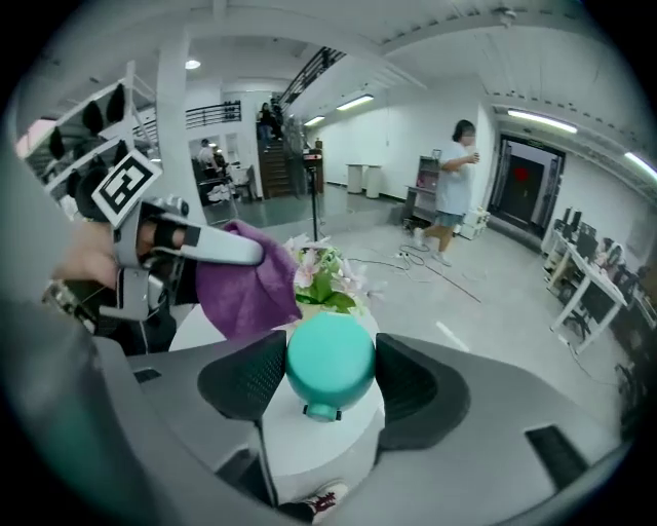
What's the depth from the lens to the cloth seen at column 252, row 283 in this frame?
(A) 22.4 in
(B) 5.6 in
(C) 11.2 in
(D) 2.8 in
B
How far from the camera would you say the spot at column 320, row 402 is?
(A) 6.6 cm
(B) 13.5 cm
A
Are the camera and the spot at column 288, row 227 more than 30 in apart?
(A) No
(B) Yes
B
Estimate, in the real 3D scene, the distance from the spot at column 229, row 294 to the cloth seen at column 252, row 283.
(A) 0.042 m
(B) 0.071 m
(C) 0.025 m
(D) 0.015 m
C
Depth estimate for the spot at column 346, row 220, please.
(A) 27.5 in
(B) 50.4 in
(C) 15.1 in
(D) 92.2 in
D
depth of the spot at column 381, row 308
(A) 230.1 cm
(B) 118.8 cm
B
